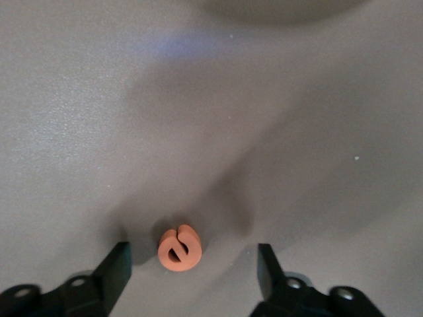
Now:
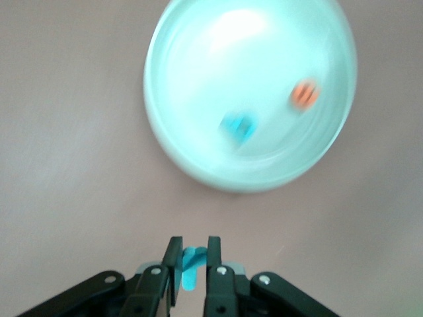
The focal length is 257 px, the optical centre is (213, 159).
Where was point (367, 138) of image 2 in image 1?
out of view
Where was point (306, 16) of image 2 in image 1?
out of view
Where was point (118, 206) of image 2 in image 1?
[12, 40]
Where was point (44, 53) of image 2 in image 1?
out of view
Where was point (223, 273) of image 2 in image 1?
on the gripper
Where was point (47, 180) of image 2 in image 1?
out of view
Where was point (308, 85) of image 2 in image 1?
out of view
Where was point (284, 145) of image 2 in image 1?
out of view
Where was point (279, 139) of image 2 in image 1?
out of view
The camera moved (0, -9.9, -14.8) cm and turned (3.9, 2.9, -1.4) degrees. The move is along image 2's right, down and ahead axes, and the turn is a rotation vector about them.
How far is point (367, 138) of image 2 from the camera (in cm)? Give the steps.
In image 1: out of view, so can't triangulate
Estimated depth ≈ 29.0 cm
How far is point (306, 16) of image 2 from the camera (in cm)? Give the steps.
In image 1: out of view, so can't triangulate
Estimated depth ≈ 24.1 cm
